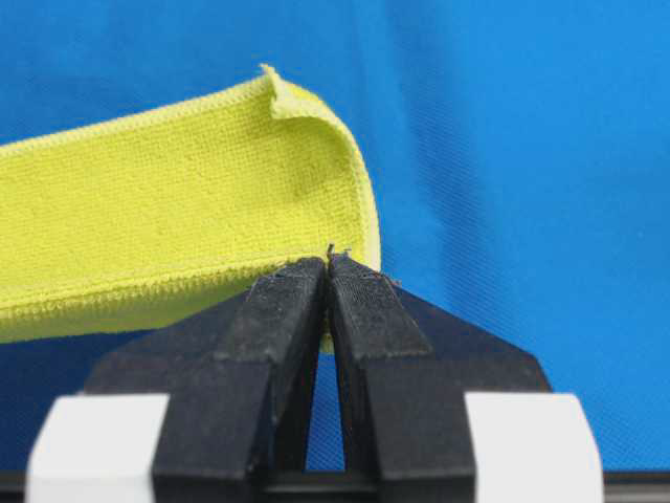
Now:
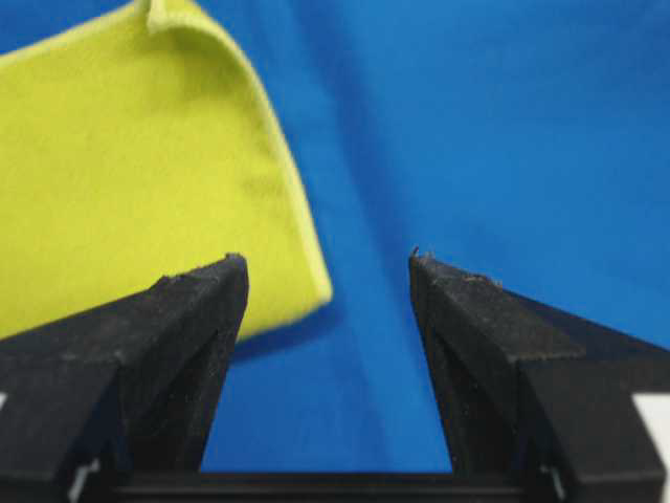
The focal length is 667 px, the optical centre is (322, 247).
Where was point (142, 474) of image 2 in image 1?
on the gripper
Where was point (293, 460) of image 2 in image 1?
out of view
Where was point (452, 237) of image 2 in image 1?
hidden
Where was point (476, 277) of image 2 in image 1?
on the gripper
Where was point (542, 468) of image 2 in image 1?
on the gripper
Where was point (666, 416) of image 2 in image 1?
on the gripper
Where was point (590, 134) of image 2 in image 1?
out of view
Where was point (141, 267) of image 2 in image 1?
hidden
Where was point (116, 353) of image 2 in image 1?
on the gripper
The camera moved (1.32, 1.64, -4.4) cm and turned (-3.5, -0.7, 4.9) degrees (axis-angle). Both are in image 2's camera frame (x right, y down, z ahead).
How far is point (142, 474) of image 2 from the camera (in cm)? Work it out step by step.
In image 1: it moves with the camera, so can't triangulate
Estimated depth ≈ 9.3 cm
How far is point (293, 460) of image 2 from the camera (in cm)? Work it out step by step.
In image 1: out of view, so can't triangulate
Estimated depth ≈ 23.4 cm
